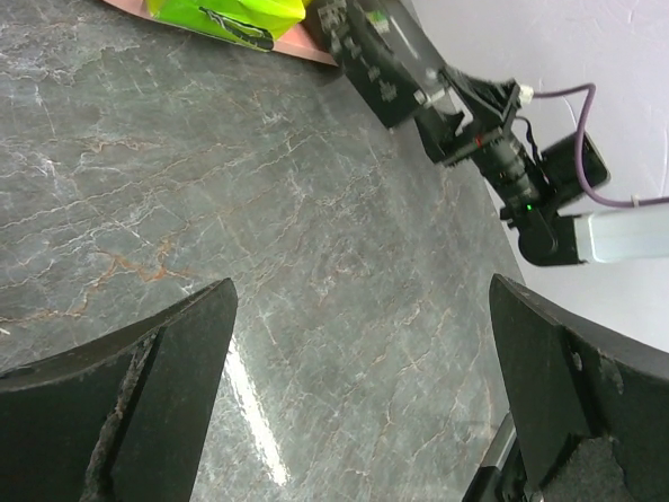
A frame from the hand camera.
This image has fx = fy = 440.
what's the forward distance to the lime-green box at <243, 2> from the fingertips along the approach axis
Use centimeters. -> Approximately 22.3 cm
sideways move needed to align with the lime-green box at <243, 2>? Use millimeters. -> Left 80 mm
